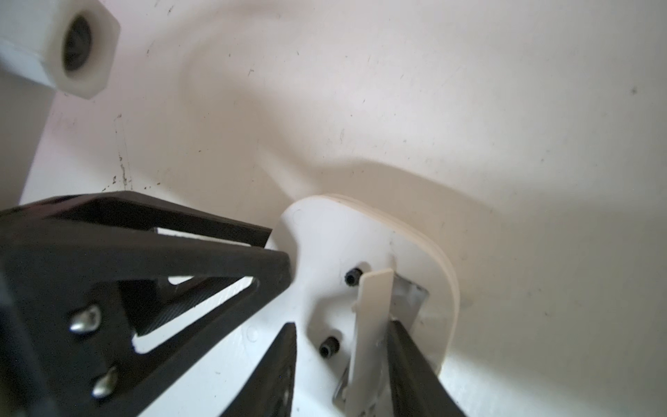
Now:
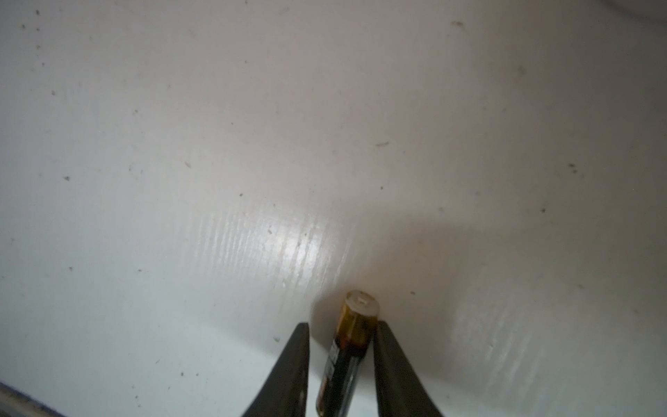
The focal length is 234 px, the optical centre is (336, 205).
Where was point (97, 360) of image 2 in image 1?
out of view
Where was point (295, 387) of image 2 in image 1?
on the gripper
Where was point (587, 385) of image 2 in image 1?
out of view
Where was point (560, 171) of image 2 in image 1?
out of view
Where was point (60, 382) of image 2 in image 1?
out of view
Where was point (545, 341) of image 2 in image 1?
out of view
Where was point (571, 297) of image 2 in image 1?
out of view
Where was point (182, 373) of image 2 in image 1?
out of view
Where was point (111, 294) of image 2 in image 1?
out of view
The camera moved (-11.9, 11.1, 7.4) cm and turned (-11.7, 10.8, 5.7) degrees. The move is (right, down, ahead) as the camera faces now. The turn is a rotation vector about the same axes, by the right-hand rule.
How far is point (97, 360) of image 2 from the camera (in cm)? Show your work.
Match in image 1: out of view, so can't triangulate
Depth by eye ≈ 12.1 cm
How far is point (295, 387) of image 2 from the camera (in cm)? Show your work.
Match in image 1: it moves with the camera, so can't triangulate
Depth by eye ≈ 6.9 cm
